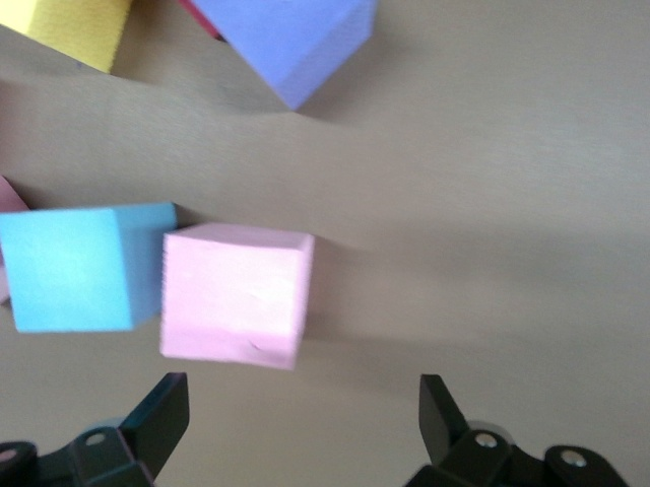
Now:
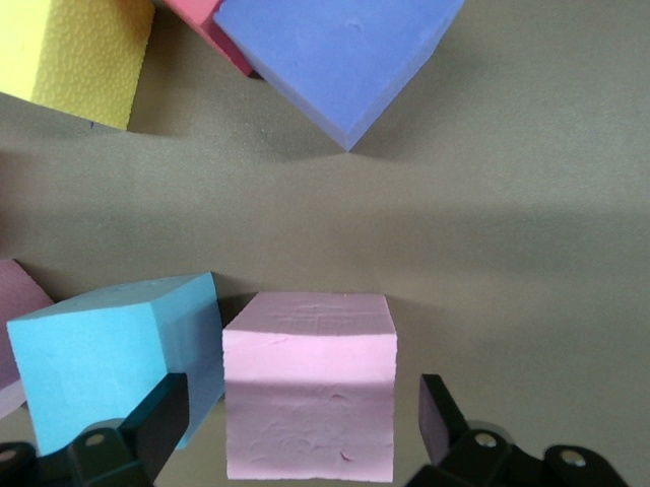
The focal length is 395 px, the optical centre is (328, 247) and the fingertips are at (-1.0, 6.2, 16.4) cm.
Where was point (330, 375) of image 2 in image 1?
[248, 278]
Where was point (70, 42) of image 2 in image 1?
out of view
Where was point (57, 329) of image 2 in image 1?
[36, 223]
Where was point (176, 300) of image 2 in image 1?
[136, 214]
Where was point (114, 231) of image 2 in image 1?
[91, 160]
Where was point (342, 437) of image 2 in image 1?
[254, 330]
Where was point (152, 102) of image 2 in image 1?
[133, 52]
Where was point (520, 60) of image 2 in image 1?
[442, 47]
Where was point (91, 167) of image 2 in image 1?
[75, 102]
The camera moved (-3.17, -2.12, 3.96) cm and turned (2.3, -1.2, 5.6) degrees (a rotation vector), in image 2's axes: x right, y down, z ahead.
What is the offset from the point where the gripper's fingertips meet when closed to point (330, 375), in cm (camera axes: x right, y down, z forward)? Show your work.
In image 1: (248, 278)
Lens distortion: small
Without the rotation = (248, 278) rotated by (-2.3, 1.2, -5.6) degrees = (260, 301)
Shift in y = 301 − 375 = -74 px
Pixels from centre = 301 − 247 = 54 px
Depth = (focal length × move down − pixels from centre × move ahead) / shift = (395 × (-2.12) − 54 × 3.96) / (-74) = (-837.4 − 213.84) / (-74) = -1051.24 / (-74) = 14.2 cm
Right of the camera = (x − centre x) × depth / focal length = (330 − 328) × 14.2 / 395 = 0.1 cm
Down from the camera = (y − centre y) × depth / focal length = (375 − 247) × 14.2 / 395 = 4.6 cm
From the fingertips = (right, down, depth) − fingertips = (0.1, 4.6, 14.2) − (-1.0, 6.2, 16.4) = (1.1, -1.6, -2.2) cm
Between the fingers? maybe
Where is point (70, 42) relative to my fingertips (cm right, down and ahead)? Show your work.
In image 1: out of view, so can't triangulate
Estimated depth ≈ 14.5 cm
Right of the camera ≈ -9.6 cm
Down from the camera ≈ -7.7 cm
From the fingertips = (right, down, depth) − fingertips = (-9.6, -7.7, 14.5) − (-1.0, 6.2, 16.4) = (-8.6, -13.9, -1.9) cm
Between the fingers? no
